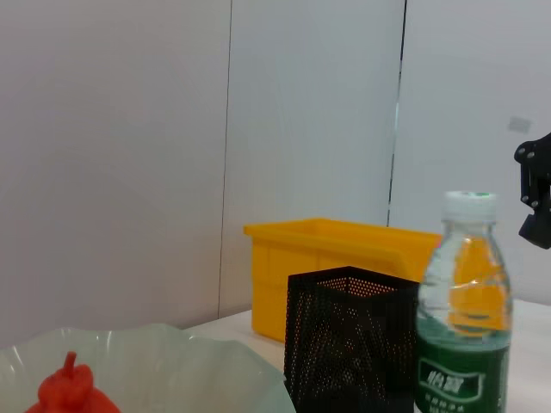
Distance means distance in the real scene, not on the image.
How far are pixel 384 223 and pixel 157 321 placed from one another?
48.1cm

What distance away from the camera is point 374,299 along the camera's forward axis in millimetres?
331

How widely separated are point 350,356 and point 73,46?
1.142 feet

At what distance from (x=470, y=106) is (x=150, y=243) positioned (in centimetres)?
55.1

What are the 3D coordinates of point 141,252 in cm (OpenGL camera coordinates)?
(-13.2, -4.5, -54.1)

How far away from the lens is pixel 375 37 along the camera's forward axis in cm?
82.7

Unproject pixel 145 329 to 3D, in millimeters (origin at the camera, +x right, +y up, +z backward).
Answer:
(-96, -94, -408)

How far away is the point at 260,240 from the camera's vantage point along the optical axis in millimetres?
542

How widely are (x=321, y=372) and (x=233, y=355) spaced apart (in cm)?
6.4

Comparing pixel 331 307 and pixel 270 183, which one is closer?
pixel 331 307

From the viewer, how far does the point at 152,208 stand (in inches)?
21.47

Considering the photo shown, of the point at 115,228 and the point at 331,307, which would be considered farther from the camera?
the point at 115,228

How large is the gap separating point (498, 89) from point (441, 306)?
0.589 m

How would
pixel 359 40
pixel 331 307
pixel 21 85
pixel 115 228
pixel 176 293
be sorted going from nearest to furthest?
1. pixel 331 307
2. pixel 21 85
3. pixel 115 228
4. pixel 176 293
5. pixel 359 40

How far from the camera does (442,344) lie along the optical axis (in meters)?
0.311

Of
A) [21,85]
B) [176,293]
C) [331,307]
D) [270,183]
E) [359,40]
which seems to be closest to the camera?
[331,307]

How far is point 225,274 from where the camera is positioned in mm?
637

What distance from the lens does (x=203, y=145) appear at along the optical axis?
0.589 metres

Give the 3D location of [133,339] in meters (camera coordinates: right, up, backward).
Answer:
(-0.104, -0.100, -0.403)

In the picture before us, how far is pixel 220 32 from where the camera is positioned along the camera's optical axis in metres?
0.591

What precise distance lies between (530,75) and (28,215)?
0.694 m

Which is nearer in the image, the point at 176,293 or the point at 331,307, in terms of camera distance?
the point at 331,307

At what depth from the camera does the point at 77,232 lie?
1.589 feet
